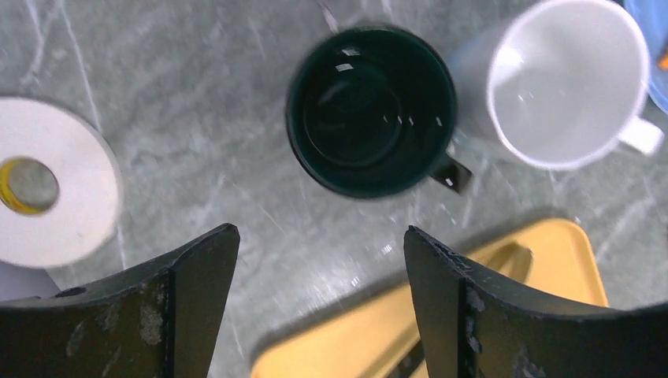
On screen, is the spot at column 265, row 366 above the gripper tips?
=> no
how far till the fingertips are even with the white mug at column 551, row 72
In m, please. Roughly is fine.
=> 0.13
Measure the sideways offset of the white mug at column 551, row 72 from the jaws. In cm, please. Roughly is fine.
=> right: 16
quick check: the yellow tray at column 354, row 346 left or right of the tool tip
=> right
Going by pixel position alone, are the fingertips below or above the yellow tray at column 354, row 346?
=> above
